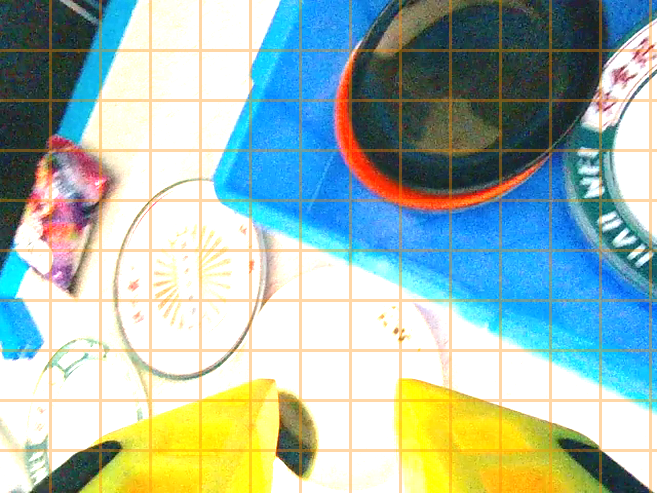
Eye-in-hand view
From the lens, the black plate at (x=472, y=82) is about 0.244 m away.
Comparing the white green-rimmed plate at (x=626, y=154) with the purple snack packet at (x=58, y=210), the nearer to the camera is the white green-rimmed plate.
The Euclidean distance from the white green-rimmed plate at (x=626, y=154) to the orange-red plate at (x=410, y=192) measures 0.117 m.
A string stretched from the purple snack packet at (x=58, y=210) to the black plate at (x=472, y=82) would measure 0.415 m.
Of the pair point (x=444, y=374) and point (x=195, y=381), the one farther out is point (x=195, y=381).
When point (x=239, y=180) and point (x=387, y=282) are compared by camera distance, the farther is point (x=239, y=180).
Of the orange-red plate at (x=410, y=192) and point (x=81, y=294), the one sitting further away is point (x=81, y=294).
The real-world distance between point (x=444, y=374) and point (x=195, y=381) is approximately 0.216 m.
